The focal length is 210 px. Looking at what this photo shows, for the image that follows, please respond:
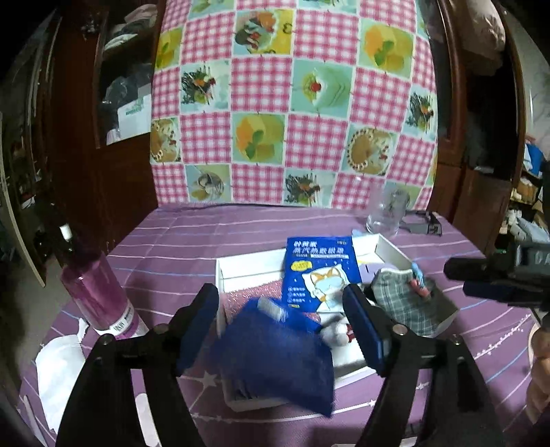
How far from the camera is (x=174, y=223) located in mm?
461

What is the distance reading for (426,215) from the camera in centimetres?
45.1

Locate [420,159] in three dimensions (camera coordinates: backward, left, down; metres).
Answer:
(-0.406, -0.340, -0.174)

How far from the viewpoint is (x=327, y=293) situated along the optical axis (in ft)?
0.763

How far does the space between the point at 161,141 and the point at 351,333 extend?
541 mm

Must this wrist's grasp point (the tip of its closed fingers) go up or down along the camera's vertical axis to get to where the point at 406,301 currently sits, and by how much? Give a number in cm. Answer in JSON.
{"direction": "down", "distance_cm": 2.9}

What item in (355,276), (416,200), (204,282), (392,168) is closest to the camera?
(355,276)

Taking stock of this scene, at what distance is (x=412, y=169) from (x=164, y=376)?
559 mm

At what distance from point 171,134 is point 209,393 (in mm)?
506

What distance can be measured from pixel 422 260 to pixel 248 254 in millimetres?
306

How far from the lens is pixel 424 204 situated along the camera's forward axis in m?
0.493

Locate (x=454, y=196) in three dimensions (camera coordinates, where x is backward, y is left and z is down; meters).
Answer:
(-0.476, -0.538, -0.105)

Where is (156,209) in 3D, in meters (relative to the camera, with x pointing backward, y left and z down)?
(-0.517, 0.347, -0.059)

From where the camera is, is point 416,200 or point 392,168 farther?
point 416,200

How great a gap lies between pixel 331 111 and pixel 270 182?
21.5cm

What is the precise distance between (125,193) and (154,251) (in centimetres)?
33.4

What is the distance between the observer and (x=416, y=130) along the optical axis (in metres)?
0.359

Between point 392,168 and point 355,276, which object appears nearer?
point 355,276

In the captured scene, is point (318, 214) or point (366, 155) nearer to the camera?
point (366, 155)

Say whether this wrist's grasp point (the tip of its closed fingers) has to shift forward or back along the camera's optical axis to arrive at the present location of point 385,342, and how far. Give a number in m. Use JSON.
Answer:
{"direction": "back", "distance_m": 0.066}

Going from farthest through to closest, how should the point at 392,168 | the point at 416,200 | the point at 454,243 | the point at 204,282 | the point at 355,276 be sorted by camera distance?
1. the point at 416,200
2. the point at 392,168
3. the point at 454,243
4. the point at 204,282
5. the point at 355,276

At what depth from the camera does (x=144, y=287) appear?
0.274 meters

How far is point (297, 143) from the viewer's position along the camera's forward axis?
1.371ft

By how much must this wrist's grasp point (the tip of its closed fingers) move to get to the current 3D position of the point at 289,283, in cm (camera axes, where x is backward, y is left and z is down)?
(-11.7, -1.2, 2.9)

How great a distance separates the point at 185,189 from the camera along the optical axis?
0.499 meters

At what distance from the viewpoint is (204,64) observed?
320 millimetres

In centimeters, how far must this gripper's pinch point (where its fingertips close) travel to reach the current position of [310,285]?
12.2
